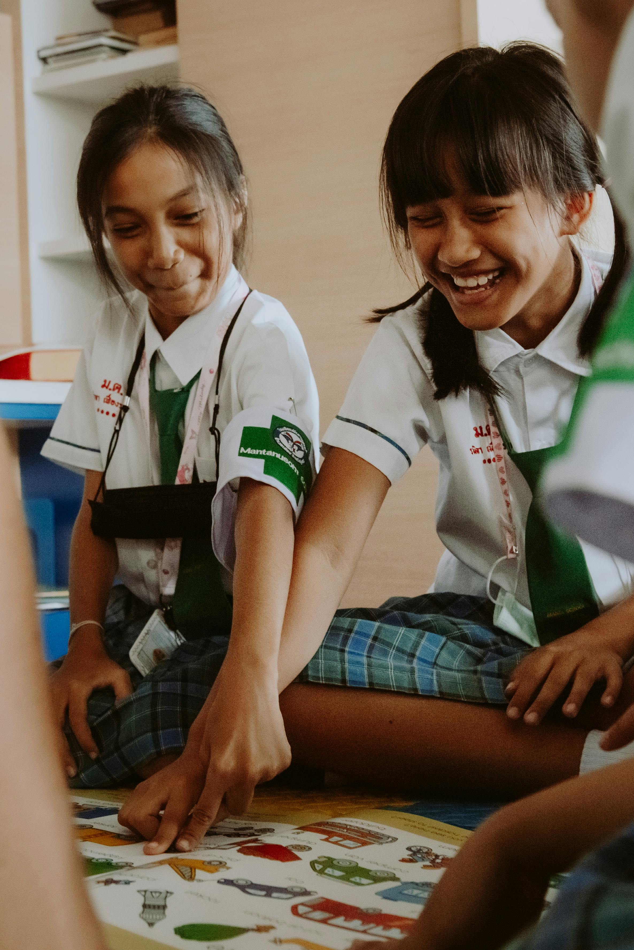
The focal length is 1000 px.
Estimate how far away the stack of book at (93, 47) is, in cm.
200.2
